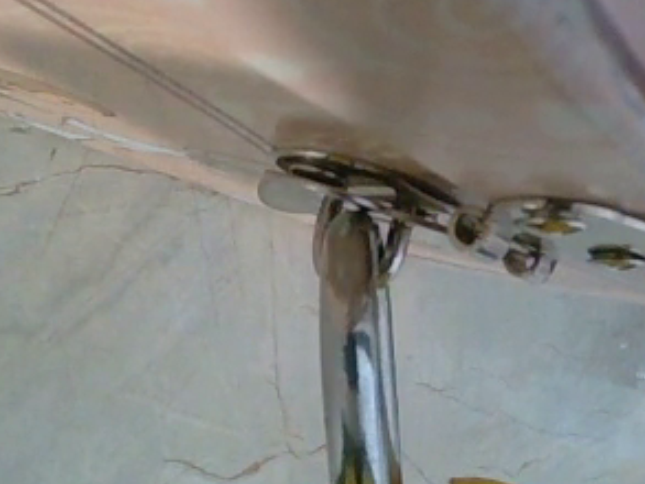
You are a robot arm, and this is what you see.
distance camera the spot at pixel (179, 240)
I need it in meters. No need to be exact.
It's roughly 0.14 meters from the lens.

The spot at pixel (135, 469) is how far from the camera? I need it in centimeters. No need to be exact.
I'd estimate 14 centimeters.

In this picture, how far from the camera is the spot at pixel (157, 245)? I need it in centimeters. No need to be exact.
Approximately 13 centimeters.

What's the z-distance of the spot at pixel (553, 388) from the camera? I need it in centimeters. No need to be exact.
Estimated at 29 centimeters.

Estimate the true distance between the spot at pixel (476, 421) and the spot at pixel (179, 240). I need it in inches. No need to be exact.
Roughly 5 inches.

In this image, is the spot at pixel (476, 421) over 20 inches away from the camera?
Nope

